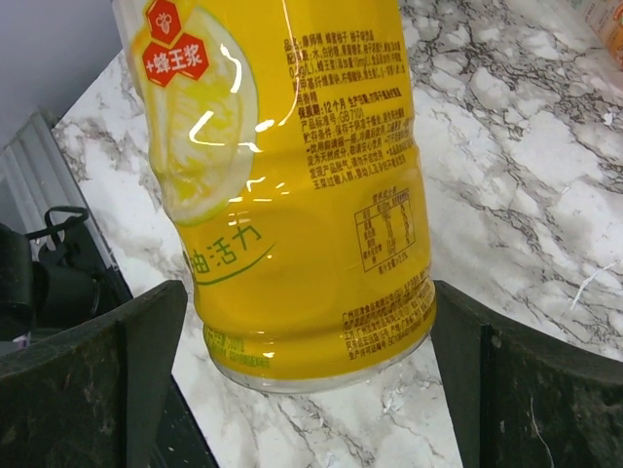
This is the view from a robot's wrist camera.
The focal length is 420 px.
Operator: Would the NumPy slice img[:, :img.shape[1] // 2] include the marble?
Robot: no
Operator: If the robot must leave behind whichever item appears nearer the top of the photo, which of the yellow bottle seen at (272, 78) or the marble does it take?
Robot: the marble
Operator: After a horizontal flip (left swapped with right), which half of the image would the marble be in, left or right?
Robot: left
